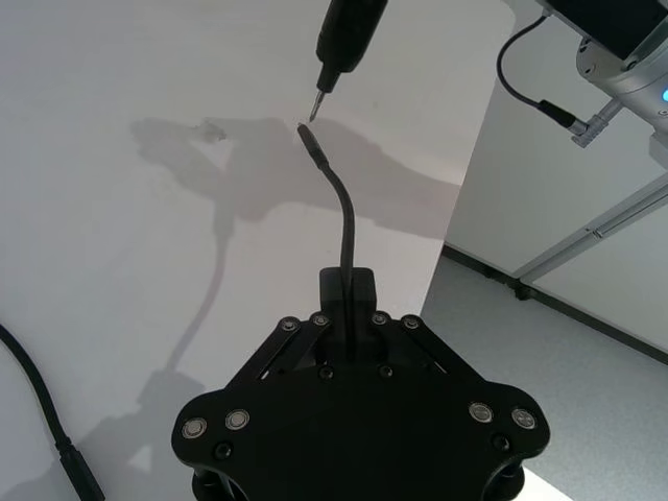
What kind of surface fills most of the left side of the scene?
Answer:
A plain white surface
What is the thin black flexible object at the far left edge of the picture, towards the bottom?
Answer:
Cable
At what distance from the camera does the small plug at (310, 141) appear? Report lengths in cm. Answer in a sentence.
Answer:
In camera coordinates, the small plug at (310, 141) has a depth of 40.3 centimeters.
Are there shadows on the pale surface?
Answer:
Yes, there are
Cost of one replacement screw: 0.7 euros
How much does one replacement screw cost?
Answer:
0.7 euros
